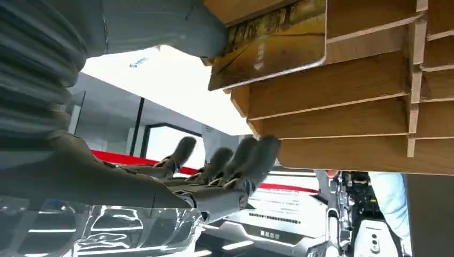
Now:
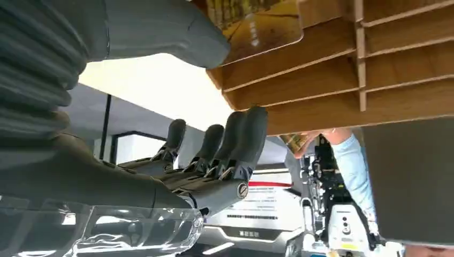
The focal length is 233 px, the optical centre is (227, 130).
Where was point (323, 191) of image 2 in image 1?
[352, 203]
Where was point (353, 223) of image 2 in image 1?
[384, 242]
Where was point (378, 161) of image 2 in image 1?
[423, 207]
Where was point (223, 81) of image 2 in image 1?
[248, 109]
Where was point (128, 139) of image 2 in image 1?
[160, 130]
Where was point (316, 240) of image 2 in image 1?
[340, 254]
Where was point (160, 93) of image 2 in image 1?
[189, 98]
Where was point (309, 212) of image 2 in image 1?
[335, 223]
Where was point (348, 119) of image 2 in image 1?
[390, 162]
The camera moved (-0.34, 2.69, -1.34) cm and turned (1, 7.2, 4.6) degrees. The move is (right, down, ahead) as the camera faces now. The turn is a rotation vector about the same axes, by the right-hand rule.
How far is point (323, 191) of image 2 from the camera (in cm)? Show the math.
Match in image 1: (352, 203)
Lens distortion: small
With the camera's turn undone = (352, 203) rotated by (-1, -7.2, -4.6) degrees = (322, 195)
Disparity in y = 195 - 191 = 4 px, too small to triangulate
Depth by eye ≈ 190.9 cm
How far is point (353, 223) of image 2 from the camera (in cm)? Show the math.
Match in image 1: (384, 242)
Lens distortion: small
With the camera's turn undone = (384, 242) rotated by (-1, -7.2, -4.6) degrees = (353, 228)
Disparity in y = 228 - 223 = 5 px, too small to triangulate
Depth by eye ≈ 167.4 cm
